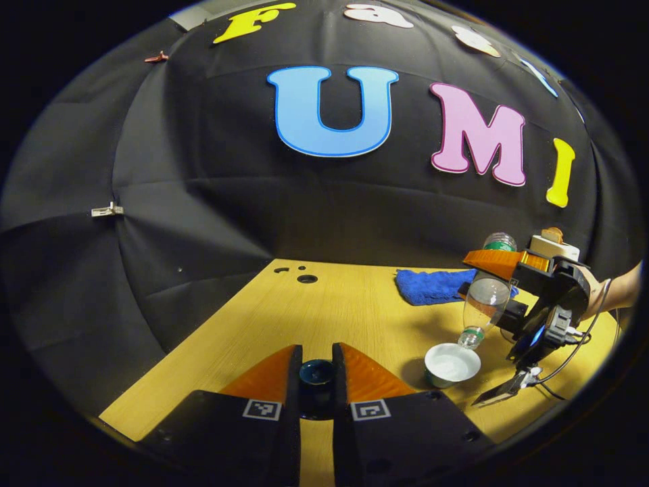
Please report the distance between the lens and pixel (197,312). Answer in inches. 23.4 in
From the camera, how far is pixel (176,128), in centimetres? 45.8 cm
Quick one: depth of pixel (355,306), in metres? 0.441 m
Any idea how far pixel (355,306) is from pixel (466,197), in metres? 0.455 m
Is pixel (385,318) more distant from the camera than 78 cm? No
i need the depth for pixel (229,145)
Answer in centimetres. 50.1 cm
